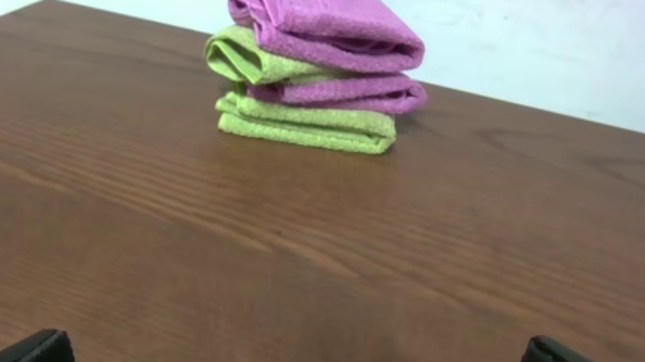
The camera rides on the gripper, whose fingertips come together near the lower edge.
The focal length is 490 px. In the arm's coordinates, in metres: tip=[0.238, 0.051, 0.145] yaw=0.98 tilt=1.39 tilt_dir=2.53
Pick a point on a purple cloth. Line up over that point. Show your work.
Purple cloth: pixel (326, 23)
Going straight down, the gripper lands: below the image
Offset right in the image: about 0.032 m
Offset up in the image: about 0.336 m
Image right, in the arm's axes = (cos(yaw), sin(yaw)) = (cos(0.98), sin(0.98)) = (0.557, 0.830)
Image up, in the arm's axes = (-sin(yaw), cos(yaw)) = (-0.830, 0.557)
Move = offset right * image right + offset up * image up = 0.032 * (0.557, 0.830) + 0.336 * (-0.830, 0.557) = (-0.261, 0.214) m
Target = tip + move = (0.238, 0.051) + (-0.261, 0.214) = (-0.023, 0.265) m
Length of the move = sqrt((-0.261)^2 + 0.214^2) = 0.338 m
Lined up already (within 0.02 m)? 0.338 >= 0.02, so no
